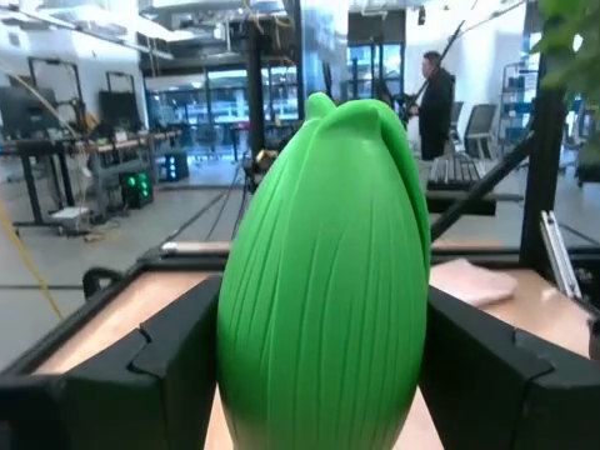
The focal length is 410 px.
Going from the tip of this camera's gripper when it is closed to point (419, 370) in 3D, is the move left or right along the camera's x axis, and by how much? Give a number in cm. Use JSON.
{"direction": "right", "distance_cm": 2.0}

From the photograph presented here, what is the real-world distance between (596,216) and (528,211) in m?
3.511

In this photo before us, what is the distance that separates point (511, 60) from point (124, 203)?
15.539 feet

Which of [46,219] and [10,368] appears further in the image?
[46,219]

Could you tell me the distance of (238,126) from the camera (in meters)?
5.171

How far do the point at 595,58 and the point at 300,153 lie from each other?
292 mm

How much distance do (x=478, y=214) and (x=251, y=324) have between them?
106.8 cm

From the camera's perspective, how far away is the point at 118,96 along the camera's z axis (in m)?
4.762

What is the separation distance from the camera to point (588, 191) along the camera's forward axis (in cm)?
431.8

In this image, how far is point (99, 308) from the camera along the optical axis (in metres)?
0.627

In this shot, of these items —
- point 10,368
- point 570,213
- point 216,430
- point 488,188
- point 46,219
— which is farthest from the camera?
point 46,219

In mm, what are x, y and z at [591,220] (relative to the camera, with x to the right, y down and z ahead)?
(2400, -35, 3410)

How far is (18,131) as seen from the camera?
369.5 centimetres

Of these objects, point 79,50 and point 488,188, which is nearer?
point 488,188

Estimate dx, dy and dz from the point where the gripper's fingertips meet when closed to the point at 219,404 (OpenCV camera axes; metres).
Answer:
(-0.090, 0.169, 0.310)

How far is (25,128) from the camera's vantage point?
3735 mm

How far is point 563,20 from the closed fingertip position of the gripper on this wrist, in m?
0.367

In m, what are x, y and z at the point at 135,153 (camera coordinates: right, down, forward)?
(-2.064, -0.902, 4.986)

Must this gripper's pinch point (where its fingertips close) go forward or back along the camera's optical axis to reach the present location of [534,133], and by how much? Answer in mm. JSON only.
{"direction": "forward", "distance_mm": 562}

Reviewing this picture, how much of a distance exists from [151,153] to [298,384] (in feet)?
17.684

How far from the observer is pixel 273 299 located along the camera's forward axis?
2.90 inches

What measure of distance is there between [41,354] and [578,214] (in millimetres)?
4174

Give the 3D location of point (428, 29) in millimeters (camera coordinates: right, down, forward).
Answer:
(1447, -2215, 4642)

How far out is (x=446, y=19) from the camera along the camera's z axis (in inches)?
181.53

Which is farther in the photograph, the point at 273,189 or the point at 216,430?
the point at 216,430

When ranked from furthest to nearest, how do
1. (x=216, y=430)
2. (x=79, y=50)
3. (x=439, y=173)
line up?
1. (x=79, y=50)
2. (x=439, y=173)
3. (x=216, y=430)

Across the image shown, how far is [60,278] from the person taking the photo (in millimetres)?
2905
